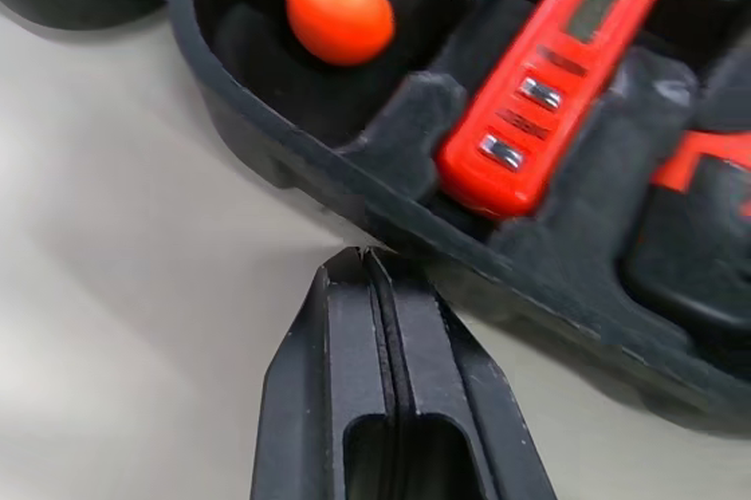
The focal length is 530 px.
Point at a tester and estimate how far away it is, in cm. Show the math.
Position in the image: (549, 62)
Opposite edges: (521, 30), (606, 79)
Size in pixels = √((606 - 521)² + (79 - 30)²) = 98 px
Actual size ≈ 1.7 cm
Distance = focal length · actual size / size in pixels = 530 · 1.7 / 98 = 9.2 cm
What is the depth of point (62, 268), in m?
0.096
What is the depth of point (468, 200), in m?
0.090
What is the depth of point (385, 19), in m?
0.095
